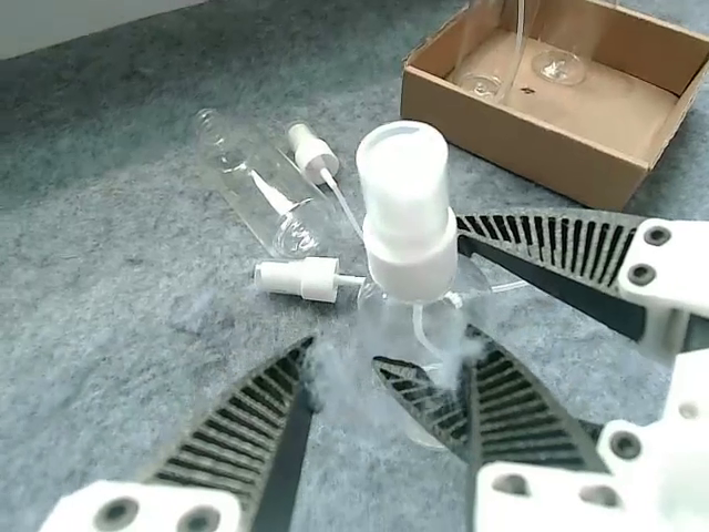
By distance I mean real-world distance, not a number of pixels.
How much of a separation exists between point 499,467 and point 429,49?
289 mm

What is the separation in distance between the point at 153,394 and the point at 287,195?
0.127 meters

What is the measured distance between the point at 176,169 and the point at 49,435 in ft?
0.509

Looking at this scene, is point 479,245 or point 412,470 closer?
point 479,245

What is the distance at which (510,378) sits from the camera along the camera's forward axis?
9.6cm

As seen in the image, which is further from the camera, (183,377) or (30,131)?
(30,131)

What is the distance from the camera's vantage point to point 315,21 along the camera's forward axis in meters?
0.377

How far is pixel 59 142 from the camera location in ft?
1.008

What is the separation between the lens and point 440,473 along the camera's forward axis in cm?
20.8

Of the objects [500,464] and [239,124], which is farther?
[239,124]

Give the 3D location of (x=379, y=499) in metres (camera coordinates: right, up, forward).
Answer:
(0.010, -0.095, 0.203)

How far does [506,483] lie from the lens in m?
0.075

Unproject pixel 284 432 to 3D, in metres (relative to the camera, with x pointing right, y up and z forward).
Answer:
(-0.013, -0.031, 0.092)

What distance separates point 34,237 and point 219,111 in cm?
13.1

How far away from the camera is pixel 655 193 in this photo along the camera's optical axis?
28.8 cm

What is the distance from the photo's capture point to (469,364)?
0.104m

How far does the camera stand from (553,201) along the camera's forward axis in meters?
0.286
